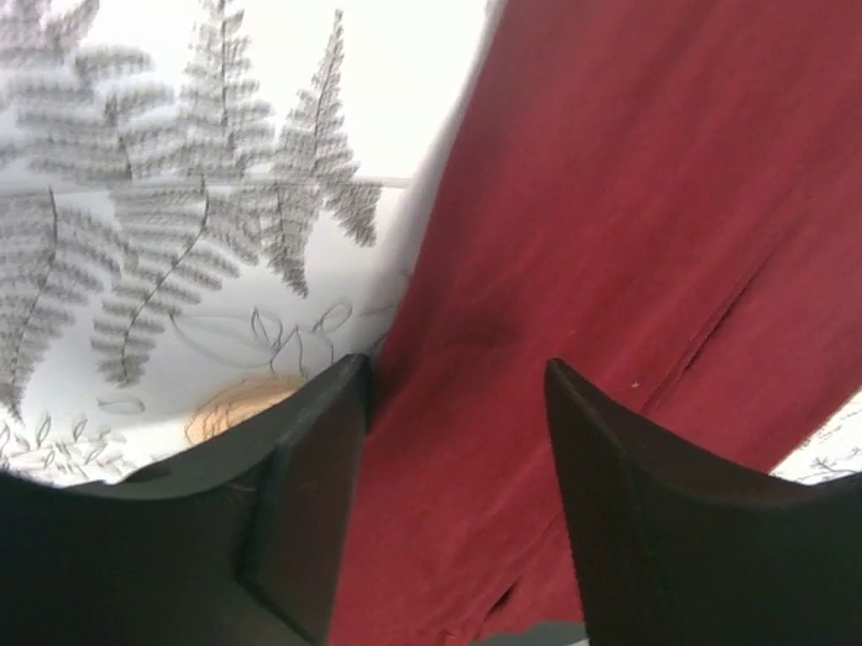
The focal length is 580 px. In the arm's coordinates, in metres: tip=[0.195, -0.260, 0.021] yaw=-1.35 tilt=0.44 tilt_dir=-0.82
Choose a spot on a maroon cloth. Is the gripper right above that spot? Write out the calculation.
Maroon cloth: at (687, 203)
Spot straight below the gripper: (446, 361)
Error right in the image ≈ 0.068 m
Error up in the image ≈ 0.034 m
Image right, in the arm's axes = (cos(yaw), sin(yaw)) = (cos(-1.35), sin(-1.35)) = (0.219, -0.976)
Image up, in the arm's axes = (-sin(yaw), cos(yaw)) = (0.976, 0.219)
Move = error right × image right + error up × image up = 0.068 × (0.219, -0.976) + 0.034 × (0.976, 0.219) = (0.048, -0.059) m
New position = tip + move = (0.195, -0.260) + (0.048, -0.059) = (0.243, -0.319) m
Length of the move = √(0.048² + (-0.059)²) = 0.076 m
Lined up (within 0.02 m)? 0.076 ≥ 0.02, so no
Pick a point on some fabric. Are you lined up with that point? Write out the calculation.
Fabric: at (225, 113)
Spot straight below the gripper: (446, 361)
Error right in the image ≈ -0.039 m
Error up in the image ≈ 0.070 m
Image right, in the arm's axes = (cos(yaw), sin(yaw)) = (cos(-1.35), sin(-1.35)) = (0.219, -0.976)
Image up, in the arm's axes = (-sin(yaw), cos(yaw)) = (0.976, 0.219)
Move = error right × image right + error up × image up = -0.039 × (0.219, -0.976) + 0.070 × (0.976, 0.219) = (0.060, 0.053) m
New position = tip + move = (0.195, -0.260) + (0.060, 0.053) = (0.255, -0.207) m
Length of the move = √(0.060² + 0.053²) = 0.080 m
Lined up (within 0.02 m)? 0.080 ≥ 0.02, so no
